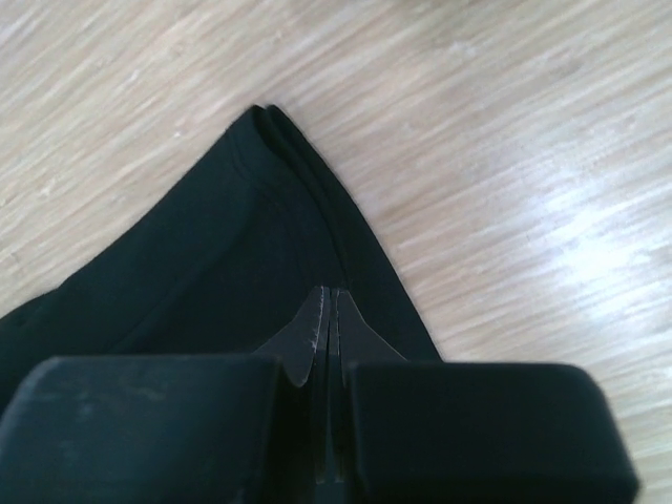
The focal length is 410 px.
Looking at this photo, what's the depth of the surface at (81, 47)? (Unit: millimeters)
235 millimeters
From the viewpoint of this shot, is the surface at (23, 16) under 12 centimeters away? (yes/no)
no
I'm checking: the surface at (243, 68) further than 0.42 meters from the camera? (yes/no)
no
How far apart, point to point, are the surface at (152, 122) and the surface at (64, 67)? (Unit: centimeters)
6.7 centimeters
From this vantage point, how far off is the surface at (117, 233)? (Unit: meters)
0.250 meters
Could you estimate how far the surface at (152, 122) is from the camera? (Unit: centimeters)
23.2 centimeters
